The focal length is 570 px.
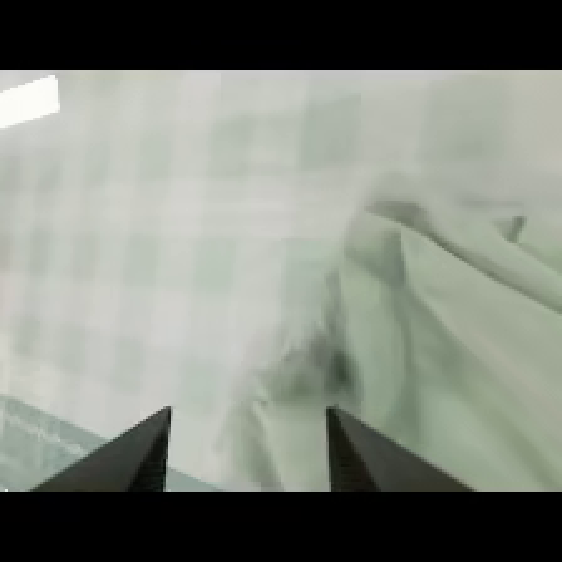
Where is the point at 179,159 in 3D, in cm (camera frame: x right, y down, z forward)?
(-4.6, -11.0, 41.2)

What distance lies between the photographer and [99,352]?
0.469 meters

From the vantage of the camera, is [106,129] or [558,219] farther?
[106,129]

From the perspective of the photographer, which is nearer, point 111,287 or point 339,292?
point 339,292

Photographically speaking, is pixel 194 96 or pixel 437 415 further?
pixel 194 96

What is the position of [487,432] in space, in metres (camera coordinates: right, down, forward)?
(0.107, 0.053, 0.254)

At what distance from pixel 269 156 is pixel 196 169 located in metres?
0.066

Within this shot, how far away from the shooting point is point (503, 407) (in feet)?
0.819

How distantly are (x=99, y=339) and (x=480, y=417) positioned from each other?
0.310m

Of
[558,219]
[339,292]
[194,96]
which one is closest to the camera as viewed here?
[558,219]

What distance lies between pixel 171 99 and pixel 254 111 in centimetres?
8.8

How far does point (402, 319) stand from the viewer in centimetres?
28.7

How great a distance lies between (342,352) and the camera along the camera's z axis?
30.7 centimetres

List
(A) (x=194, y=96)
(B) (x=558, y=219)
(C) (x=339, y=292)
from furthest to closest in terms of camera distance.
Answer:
(A) (x=194, y=96) → (C) (x=339, y=292) → (B) (x=558, y=219)

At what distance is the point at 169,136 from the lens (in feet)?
1.381

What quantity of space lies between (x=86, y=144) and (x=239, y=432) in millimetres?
296

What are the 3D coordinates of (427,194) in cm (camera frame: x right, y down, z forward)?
(8.9, -5.7, 27.9)

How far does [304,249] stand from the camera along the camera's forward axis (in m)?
0.329

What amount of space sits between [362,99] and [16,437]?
0.442 m

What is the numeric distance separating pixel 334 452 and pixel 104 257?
334 millimetres

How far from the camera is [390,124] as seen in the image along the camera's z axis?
29.6 centimetres

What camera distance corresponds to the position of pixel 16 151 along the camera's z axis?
0.593 meters

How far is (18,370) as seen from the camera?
1.847 ft
